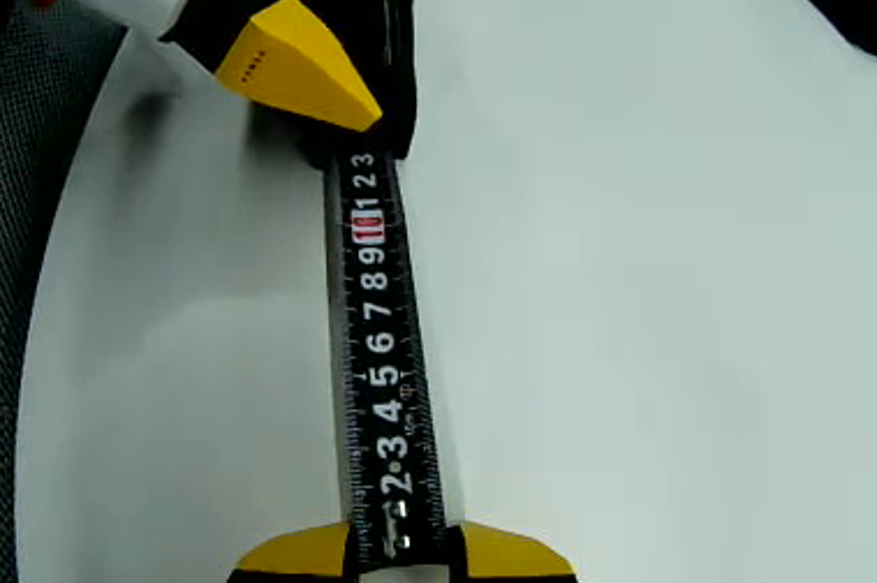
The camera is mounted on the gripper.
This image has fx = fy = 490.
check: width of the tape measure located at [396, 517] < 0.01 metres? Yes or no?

No.

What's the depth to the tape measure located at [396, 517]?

0.106 metres.

